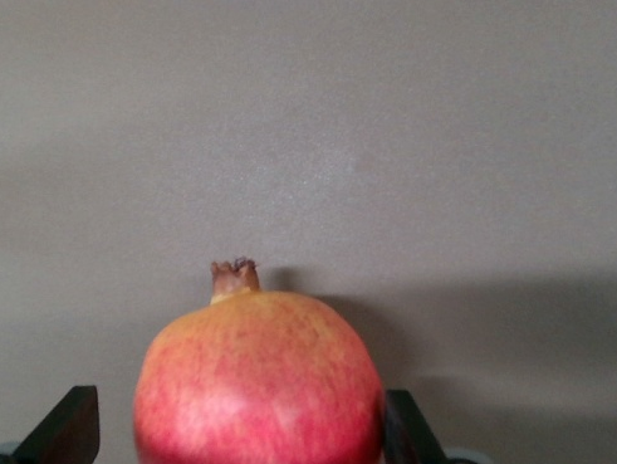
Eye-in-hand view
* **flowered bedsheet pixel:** not found
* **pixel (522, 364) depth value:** 174 mm
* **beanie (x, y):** no beanie in this image
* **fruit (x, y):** (255, 405)
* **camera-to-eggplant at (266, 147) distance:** not found
